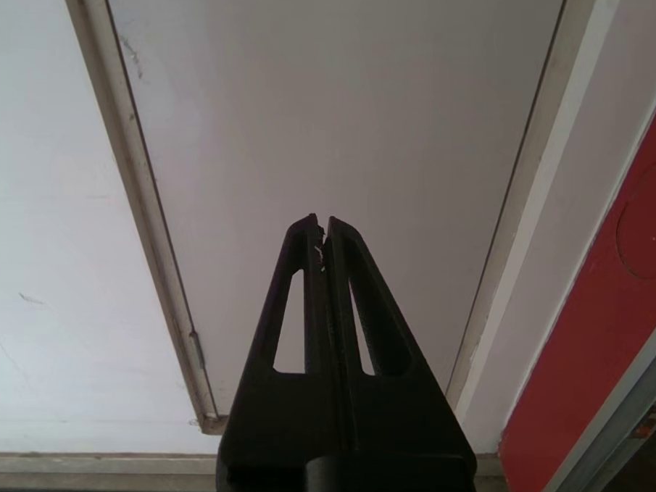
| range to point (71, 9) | 47.4 centimetres |
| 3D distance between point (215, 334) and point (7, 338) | 38.7 centimetres |
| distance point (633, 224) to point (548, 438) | 41.7 centimetres |
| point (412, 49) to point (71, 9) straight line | 38.1 centimetres |
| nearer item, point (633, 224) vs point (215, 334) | point (633, 224) |
